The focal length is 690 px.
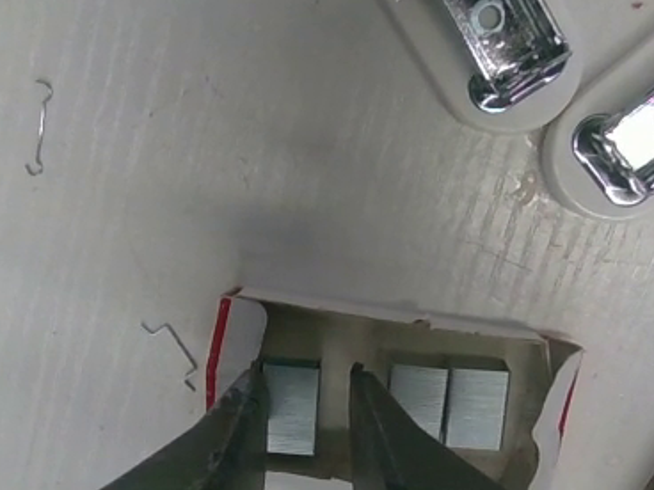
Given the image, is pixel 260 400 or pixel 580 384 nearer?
pixel 260 400

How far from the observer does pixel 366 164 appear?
0.147 m

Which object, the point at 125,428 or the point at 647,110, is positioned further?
the point at 125,428

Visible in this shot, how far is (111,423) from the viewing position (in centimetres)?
16.0

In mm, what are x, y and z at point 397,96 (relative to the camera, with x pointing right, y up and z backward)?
(14, 30, -145)

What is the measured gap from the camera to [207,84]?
147 mm

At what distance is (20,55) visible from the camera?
0.148 metres

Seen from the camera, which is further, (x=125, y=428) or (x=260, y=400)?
(x=125, y=428)

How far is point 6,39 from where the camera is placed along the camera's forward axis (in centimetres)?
14.8

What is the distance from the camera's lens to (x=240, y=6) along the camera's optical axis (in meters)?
0.144

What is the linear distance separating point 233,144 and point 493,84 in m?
0.054

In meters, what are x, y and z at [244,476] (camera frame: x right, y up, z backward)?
(-0.012, -0.034, -0.097)

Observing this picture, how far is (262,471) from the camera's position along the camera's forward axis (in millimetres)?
126

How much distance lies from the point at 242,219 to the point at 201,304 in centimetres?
2.1

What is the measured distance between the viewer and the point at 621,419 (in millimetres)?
152

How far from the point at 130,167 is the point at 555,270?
0.307 ft

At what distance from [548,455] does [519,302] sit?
34 millimetres

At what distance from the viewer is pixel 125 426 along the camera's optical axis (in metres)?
0.160

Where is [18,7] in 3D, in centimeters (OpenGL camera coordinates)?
(-6.4, 4.9, -14.7)

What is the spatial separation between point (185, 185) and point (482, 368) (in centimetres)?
7.4

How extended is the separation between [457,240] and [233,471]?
0.252ft
